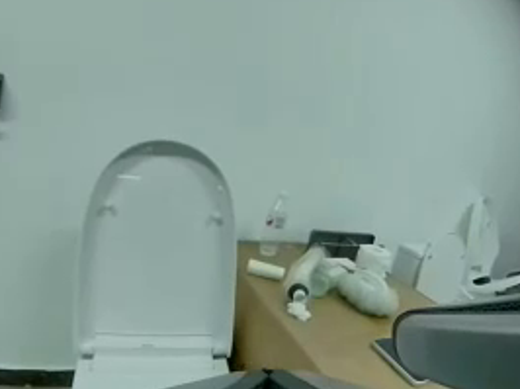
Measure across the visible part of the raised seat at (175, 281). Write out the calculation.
Physical size ~ 37.0 cm
Edge pixels: (80, 275), (234, 286)
Apparent size = sqrt((234 - 80)**2 + (286 - 275)**2) = 154 px
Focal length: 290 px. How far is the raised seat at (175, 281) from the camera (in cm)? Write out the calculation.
Distance = focal length * physical size / apparent size = 290 * 37.0 / 154 = 69.7 cm
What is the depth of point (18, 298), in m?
0.781
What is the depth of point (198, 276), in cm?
71.7
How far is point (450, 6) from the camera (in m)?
1.140
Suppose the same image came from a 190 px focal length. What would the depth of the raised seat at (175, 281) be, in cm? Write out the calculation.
Distance = focal length * physical size / apparent size = 190 * 37.0 / 154 = 45.6 cm
